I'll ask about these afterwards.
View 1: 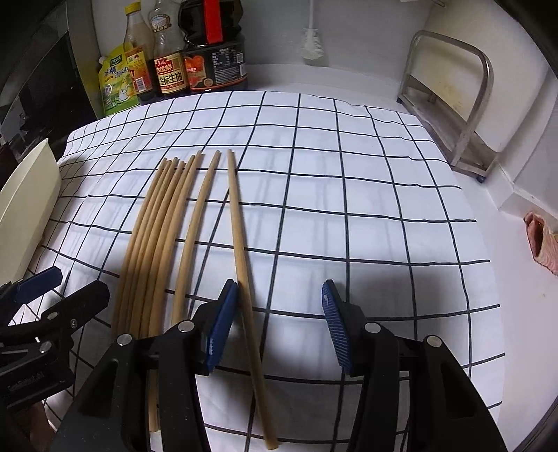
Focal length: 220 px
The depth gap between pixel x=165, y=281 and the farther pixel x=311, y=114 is 99mm.
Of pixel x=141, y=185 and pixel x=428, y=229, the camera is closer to pixel x=428, y=229.
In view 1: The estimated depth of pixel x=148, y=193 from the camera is 168mm.
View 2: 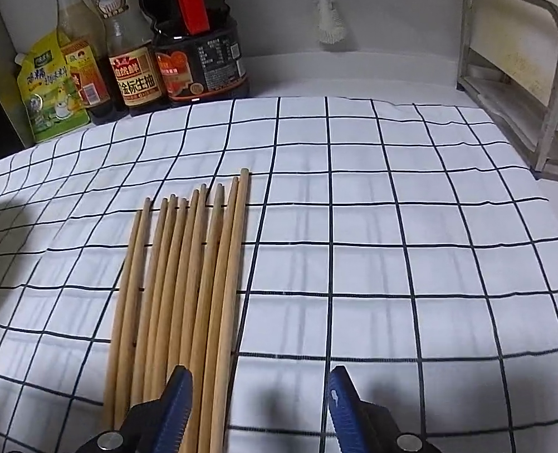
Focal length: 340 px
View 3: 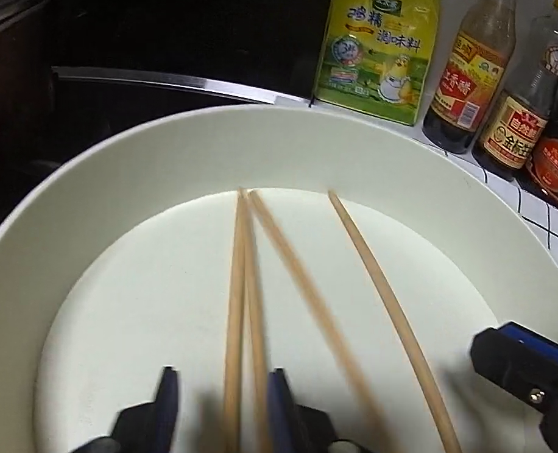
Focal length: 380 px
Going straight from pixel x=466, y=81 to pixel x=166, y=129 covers 328mm.
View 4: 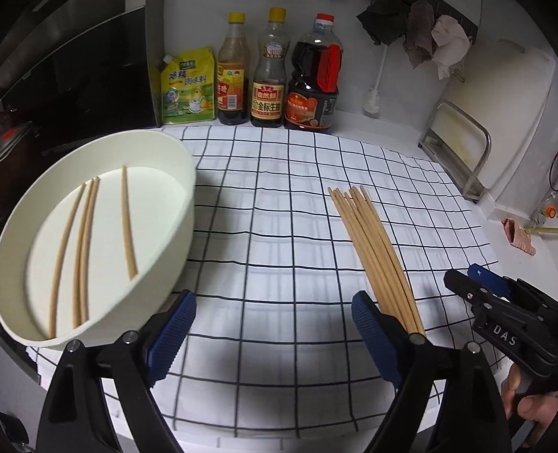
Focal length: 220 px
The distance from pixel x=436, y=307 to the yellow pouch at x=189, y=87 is 590mm.
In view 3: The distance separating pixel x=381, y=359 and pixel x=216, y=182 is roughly 140mm.
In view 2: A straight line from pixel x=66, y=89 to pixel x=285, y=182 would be 415mm long.
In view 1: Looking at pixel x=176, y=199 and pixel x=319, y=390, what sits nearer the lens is pixel x=319, y=390.
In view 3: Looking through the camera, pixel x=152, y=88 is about 407mm away.
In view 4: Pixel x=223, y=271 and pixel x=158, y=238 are 76mm apart.
